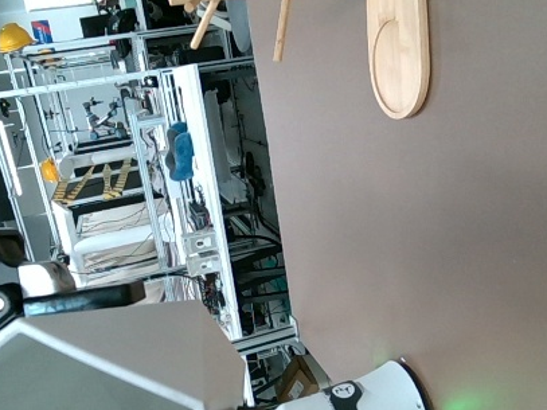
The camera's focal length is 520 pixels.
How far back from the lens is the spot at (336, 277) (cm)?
Depth: 113.0 centimetres.
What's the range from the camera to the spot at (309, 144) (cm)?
Its depth is about 113.1 centimetres.
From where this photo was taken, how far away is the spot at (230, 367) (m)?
I'd estimate 0.168 metres.
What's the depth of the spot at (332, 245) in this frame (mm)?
Roughly 1119 millimetres.
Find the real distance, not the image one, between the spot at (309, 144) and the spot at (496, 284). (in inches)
I get 23.3 inches.
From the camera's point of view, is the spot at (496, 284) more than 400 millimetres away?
yes
